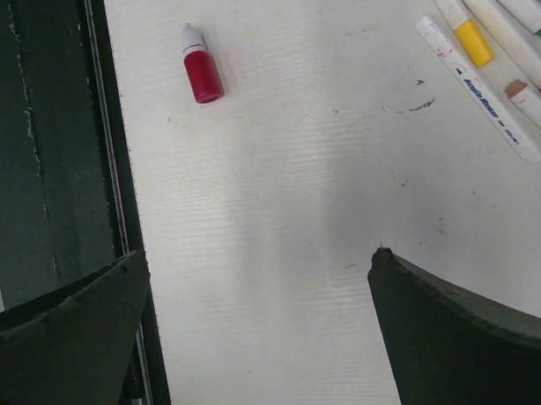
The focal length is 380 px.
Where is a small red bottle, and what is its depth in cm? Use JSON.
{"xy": [196, 59], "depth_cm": 27.7}
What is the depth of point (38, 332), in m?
0.077
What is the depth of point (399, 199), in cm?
27.7
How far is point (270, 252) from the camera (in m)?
0.302
